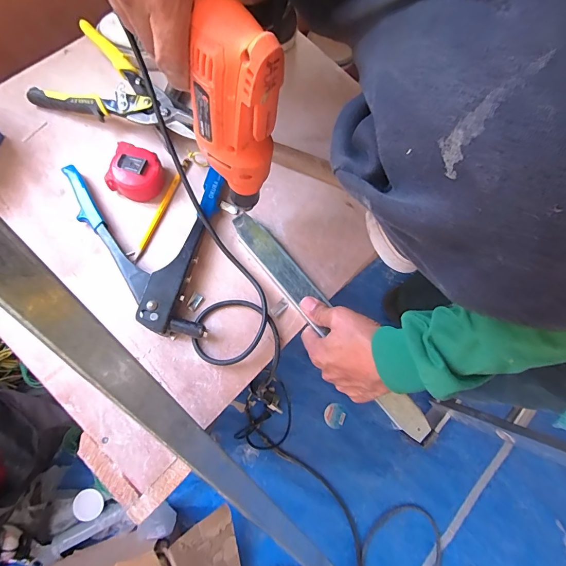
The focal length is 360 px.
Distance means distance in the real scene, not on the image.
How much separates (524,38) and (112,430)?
46.6 cm

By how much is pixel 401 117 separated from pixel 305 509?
0.995 m

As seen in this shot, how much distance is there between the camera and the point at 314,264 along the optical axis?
48.3cm

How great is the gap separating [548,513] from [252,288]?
3.764 feet

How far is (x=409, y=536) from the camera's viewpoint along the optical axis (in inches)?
36.73

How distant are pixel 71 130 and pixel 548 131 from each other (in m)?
0.559

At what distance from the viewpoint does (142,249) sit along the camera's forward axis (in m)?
0.459

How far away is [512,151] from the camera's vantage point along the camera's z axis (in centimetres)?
11.6

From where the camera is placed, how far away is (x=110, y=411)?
1.340 feet

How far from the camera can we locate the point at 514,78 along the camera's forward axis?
0.119m

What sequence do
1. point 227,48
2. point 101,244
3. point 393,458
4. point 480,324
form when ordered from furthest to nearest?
1. point 393,458
2. point 101,244
3. point 480,324
4. point 227,48

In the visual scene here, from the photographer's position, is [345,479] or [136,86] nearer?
[136,86]

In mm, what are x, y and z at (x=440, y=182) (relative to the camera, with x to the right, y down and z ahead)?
(66, -42, 148)

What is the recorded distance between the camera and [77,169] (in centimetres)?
47.2

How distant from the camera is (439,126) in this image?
0.145m

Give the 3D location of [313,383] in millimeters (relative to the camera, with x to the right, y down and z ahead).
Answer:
(87, 290, 1029)

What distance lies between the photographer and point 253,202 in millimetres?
408

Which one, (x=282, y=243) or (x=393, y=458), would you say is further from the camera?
(x=393, y=458)

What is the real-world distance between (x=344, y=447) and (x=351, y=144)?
0.958 meters

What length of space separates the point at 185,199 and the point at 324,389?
2.420 feet

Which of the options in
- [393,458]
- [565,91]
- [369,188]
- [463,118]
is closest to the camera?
[565,91]

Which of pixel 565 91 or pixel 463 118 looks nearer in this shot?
pixel 565 91

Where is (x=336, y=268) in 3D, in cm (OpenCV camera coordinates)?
(7.3, -1.9, 48.5)
